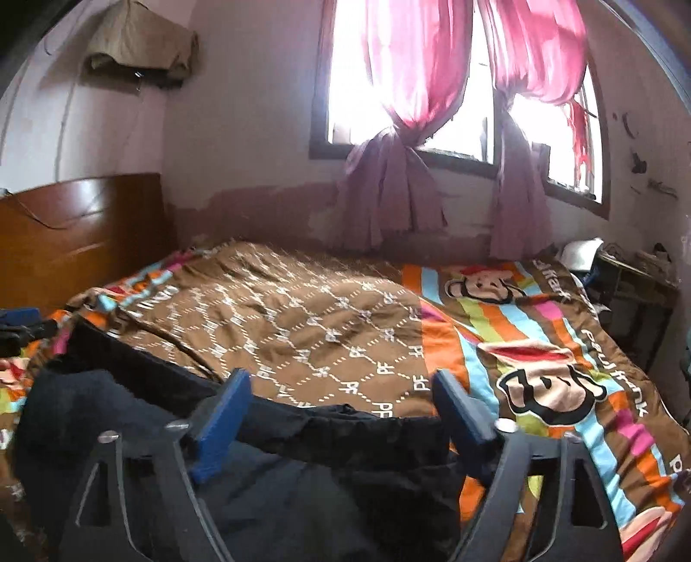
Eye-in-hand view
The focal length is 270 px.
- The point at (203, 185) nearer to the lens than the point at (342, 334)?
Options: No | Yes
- No
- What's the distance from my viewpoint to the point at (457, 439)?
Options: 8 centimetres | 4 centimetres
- 8 centimetres
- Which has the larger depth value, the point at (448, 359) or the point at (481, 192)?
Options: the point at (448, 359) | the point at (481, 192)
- the point at (481, 192)
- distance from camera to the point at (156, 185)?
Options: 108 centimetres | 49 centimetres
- 108 centimetres
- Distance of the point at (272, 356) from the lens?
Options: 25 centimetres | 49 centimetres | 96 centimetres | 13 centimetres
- 49 centimetres
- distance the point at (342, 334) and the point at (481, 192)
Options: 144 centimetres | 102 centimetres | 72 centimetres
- 102 centimetres
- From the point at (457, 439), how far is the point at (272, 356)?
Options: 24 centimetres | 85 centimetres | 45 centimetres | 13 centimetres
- 45 centimetres
